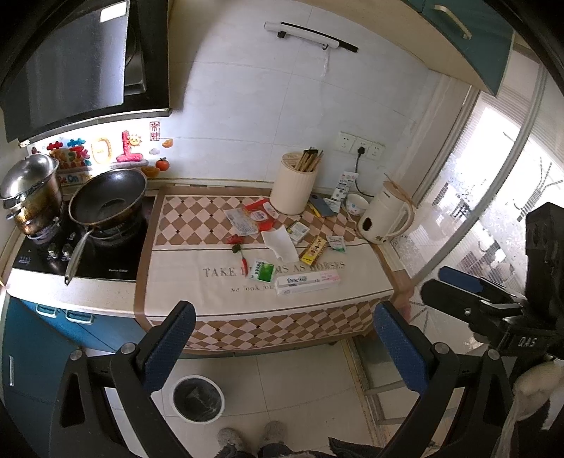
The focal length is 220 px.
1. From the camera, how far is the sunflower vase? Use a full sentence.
This image doesn't seem to have a sunflower vase in it.
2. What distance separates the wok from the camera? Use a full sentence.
From the viewpoint of this photo, the wok is 57.8 centimeters away.
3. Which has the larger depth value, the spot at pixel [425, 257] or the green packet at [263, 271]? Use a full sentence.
Comparing how far the spot at pixel [425, 257] and the green packet at [263, 271] are from the camera, the farther is the spot at pixel [425, 257].
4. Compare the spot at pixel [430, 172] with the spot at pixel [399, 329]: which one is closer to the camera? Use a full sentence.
Comparing the spot at pixel [430, 172] with the spot at pixel [399, 329], the nearer to the camera is the spot at pixel [399, 329].
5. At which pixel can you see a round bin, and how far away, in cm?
[197, 397], 81.4 centimeters
